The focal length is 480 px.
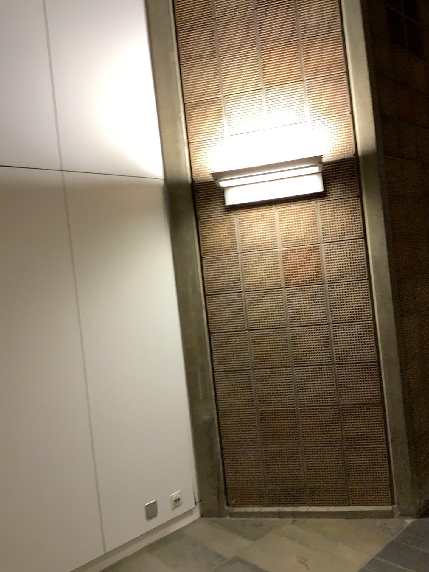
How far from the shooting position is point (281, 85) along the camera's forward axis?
2.97 meters

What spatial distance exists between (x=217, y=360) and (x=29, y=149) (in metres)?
1.68

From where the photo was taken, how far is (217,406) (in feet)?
10.3

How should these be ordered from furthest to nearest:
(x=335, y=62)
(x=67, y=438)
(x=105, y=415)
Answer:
(x=335, y=62) > (x=105, y=415) > (x=67, y=438)

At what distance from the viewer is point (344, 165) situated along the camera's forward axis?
9.55ft

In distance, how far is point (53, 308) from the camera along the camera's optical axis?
8.40 feet

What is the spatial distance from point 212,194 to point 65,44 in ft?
3.96

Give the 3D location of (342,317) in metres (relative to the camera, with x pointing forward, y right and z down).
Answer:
(2.94, 0.79, 0.23)

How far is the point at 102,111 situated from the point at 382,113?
1.76 meters

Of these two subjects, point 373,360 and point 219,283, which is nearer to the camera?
point 373,360

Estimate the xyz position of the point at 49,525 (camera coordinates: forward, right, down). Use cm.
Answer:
(246, -85, 127)

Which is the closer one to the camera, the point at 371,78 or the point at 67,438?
the point at 67,438

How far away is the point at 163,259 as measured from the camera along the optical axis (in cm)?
306

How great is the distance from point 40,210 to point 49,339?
2.27 feet

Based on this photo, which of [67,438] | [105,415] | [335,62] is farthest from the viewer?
[335,62]

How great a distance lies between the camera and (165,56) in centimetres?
312

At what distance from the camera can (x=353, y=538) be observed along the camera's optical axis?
2.69m

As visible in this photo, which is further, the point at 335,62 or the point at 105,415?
the point at 335,62

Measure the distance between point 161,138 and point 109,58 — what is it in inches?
21.9

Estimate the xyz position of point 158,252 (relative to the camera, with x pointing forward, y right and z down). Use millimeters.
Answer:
(3047, -351, -174)

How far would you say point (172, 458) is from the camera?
9.94 ft

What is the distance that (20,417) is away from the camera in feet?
7.86

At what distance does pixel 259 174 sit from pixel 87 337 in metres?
1.40
